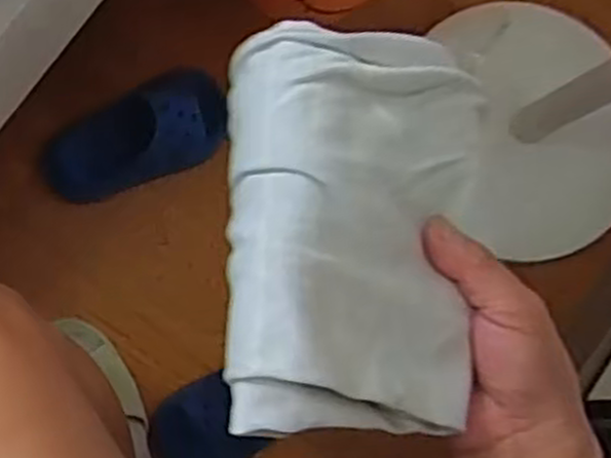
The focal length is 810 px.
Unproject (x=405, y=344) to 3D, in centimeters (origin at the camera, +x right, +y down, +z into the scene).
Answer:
(4.0, 5.2, 38.4)

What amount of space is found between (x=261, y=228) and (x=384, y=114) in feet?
0.268

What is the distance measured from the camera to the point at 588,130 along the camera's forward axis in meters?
1.033

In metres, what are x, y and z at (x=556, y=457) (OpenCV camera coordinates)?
(0.106, 0.105, 0.409)

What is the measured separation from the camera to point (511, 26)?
102.1cm

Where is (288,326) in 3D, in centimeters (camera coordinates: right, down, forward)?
(-0.9, 4.0, 34.0)

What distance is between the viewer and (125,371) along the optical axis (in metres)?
0.820

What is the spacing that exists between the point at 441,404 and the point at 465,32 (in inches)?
28.20

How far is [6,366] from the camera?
413mm

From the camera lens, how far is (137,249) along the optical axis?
0.842m

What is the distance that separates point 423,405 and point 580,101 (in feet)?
2.191

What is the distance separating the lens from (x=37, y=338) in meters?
0.443

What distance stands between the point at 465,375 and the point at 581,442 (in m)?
0.057

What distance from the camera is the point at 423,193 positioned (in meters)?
0.406

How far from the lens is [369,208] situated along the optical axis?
0.380m

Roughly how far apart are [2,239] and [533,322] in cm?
60.4

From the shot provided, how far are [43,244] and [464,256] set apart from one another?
55.9cm

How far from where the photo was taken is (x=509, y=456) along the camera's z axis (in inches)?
16.08
